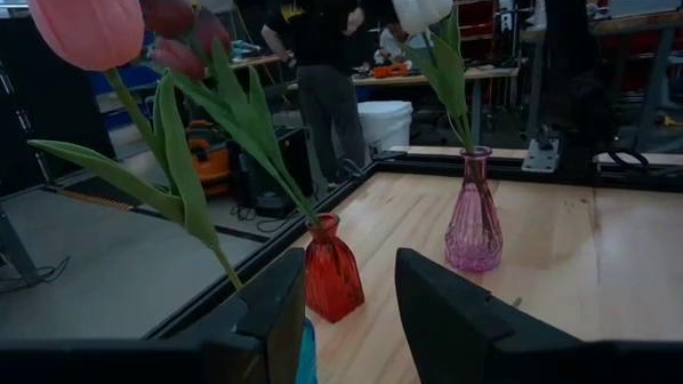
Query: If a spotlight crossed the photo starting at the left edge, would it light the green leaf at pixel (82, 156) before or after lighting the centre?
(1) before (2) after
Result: (1)
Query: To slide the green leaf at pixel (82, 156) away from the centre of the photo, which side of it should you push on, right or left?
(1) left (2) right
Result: (2)
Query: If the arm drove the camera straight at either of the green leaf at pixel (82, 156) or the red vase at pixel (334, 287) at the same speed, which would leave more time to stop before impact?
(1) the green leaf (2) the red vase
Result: (2)
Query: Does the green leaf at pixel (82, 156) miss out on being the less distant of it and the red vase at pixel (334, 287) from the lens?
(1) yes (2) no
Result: (2)
